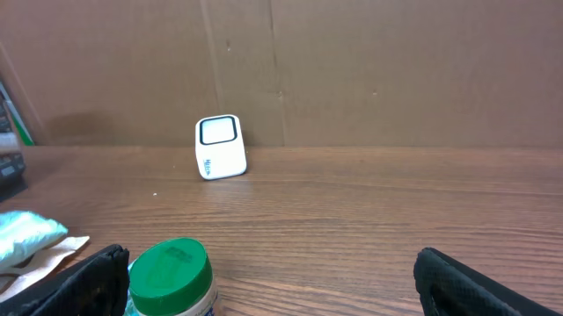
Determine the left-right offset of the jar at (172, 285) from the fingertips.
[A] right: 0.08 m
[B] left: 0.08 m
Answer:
[B] left: 0.08 m
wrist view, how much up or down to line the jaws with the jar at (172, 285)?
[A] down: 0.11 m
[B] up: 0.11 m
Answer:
[A] down: 0.11 m
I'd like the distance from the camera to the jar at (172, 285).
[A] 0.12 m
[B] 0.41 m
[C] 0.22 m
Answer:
[C] 0.22 m
